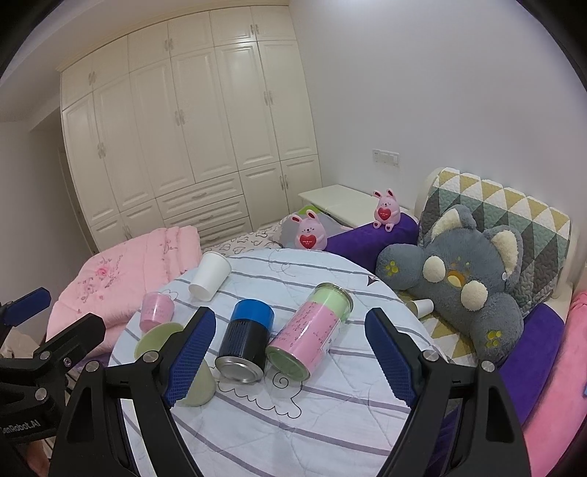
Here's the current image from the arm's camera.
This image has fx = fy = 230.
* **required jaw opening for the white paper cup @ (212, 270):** 0.058 m.
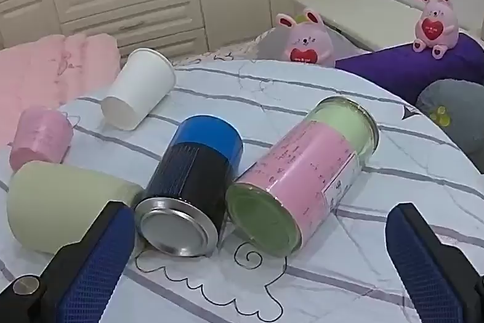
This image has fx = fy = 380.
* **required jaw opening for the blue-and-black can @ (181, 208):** 0.054 m.
